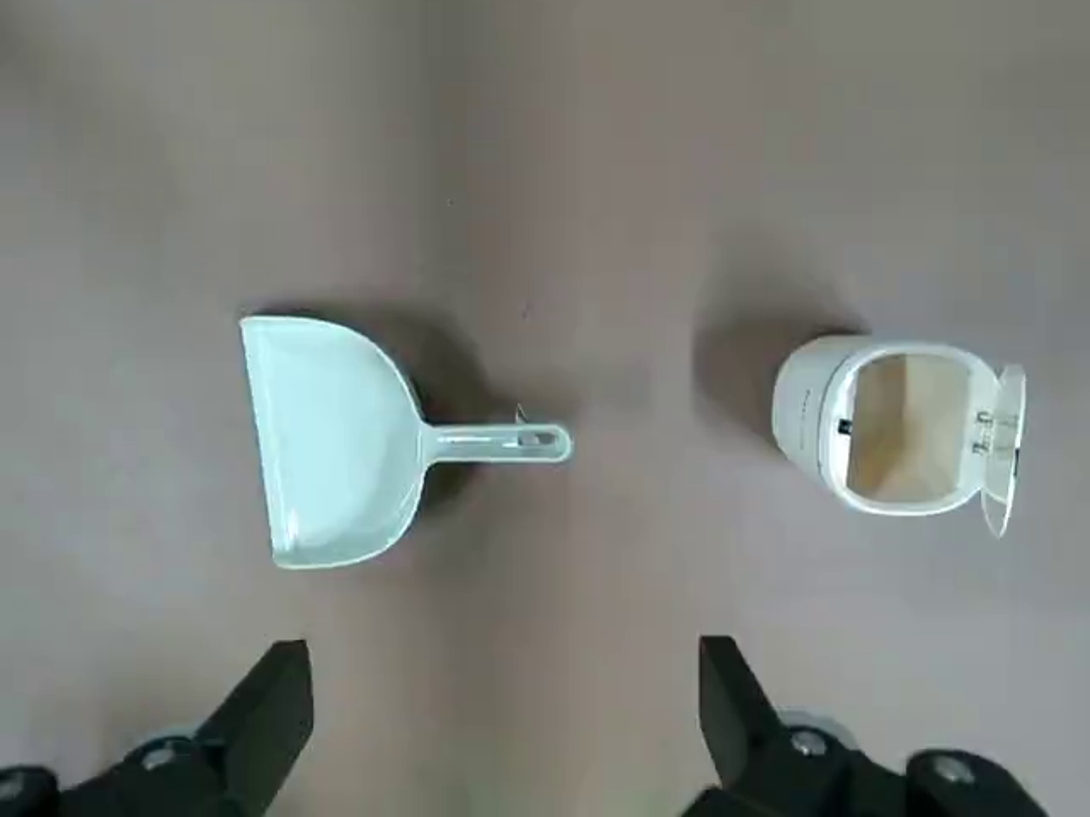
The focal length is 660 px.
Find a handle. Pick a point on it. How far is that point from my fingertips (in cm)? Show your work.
Where the fingertips would meet: pixel (511, 642), depth ≈ 15.6 cm
Handle: pixel (520, 441), depth ≈ 55.7 cm
Forward = object depth − fingertip depth = 55.7 − 15.6 = 40.1 cm
Right of the fingertips ≈ -1.4 cm
Down from the fingertips ≈ -2.9 cm
Straight-line distance = √(forward² + right² + down²) = √(40.1² + (-1.4)² + (-2.9)²) = 40.2 cm
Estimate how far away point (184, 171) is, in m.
0.572
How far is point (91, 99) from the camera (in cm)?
56.1
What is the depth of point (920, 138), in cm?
57.2
